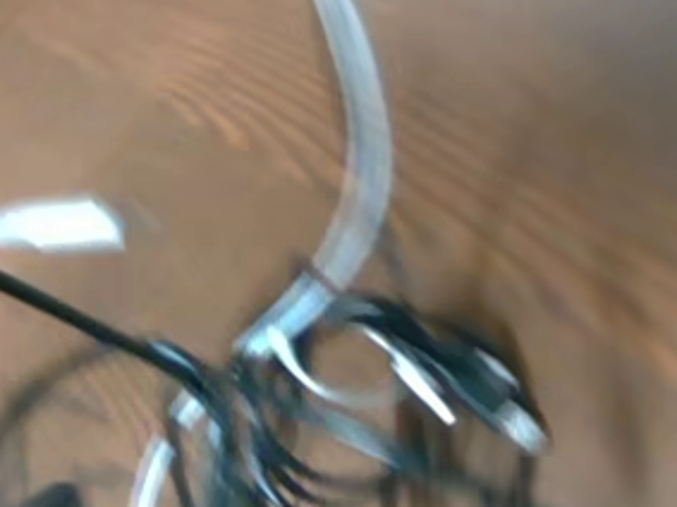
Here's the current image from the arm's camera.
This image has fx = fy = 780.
For pixel (436,350) versus pixel (321,142), the deeper object is pixel (321,142).
From where the picture was taken, pixel (580,63) is about 0.410 meters away.
Measured from the camera, the farther of pixel (257,63) and pixel (654,422) is pixel (257,63).
Pixel (245,80) has a depth from the camera of 0.567 meters.
Along the camera's viewing axis, pixel (503,379) is 0.336 meters out.
The 3D distance between pixel (654,422) and pixel (321,142) comes to 0.270 meters.
